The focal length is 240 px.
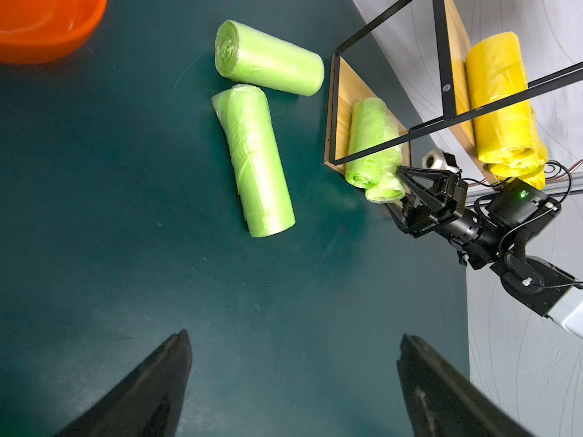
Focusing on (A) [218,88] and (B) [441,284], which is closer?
(A) [218,88]

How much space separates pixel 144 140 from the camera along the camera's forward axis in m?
0.21

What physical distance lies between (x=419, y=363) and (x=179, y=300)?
0.638ft

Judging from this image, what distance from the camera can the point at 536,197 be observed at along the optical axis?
0.31 meters

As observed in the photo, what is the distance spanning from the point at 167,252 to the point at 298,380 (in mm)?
200

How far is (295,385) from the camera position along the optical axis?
28.3cm

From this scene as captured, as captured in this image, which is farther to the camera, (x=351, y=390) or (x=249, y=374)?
(x=351, y=390)

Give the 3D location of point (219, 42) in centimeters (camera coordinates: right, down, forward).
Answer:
(-7.5, -17.3, 25.4)

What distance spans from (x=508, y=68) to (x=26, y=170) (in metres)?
0.44

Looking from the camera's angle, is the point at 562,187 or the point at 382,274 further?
the point at 562,187

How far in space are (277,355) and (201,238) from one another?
0.15 metres

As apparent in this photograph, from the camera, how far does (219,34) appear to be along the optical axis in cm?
25.2

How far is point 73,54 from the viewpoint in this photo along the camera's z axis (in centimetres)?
18.7

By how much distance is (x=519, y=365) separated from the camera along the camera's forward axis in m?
0.63

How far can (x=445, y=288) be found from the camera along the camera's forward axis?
2.052ft

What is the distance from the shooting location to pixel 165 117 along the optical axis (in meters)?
0.23

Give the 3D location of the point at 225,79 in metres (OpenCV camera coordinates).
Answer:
(-0.074, -0.147, 0.274)
